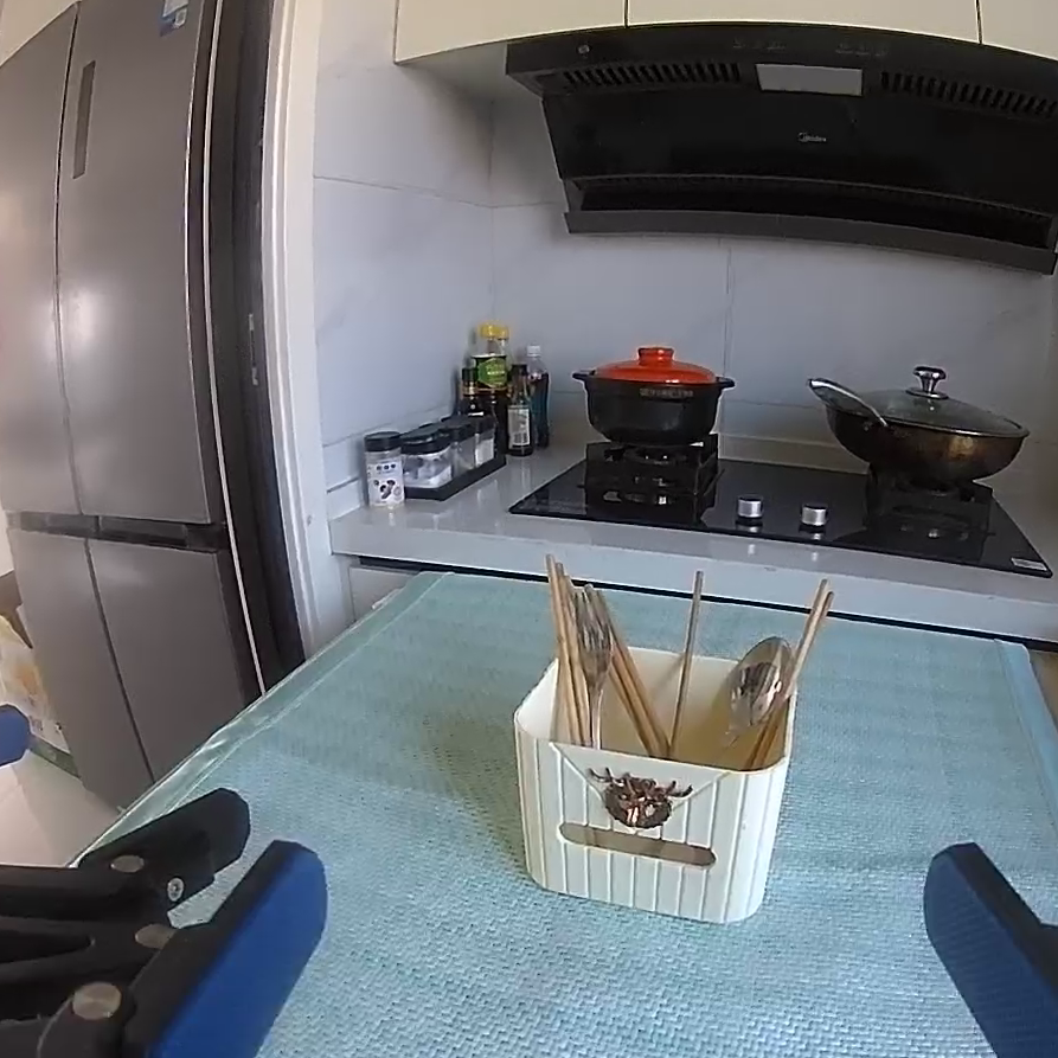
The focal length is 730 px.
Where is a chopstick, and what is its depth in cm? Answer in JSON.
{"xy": [821, 604], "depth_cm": 46.3}
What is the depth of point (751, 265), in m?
1.217
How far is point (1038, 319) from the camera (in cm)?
109.9
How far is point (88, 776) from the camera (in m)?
1.492
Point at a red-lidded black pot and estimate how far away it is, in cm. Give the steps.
Position in the image: (649, 401)
Edge pixels: (587, 392), (718, 399)
Size in pixels = √((718 − 587)² + (399 − 392)²) = 131 px
Actual size ≈ 20.2 cm
Depth = focal length × actual size ÷ size in pixels = 730 × 20.2 ÷ 131 = 112.6 cm
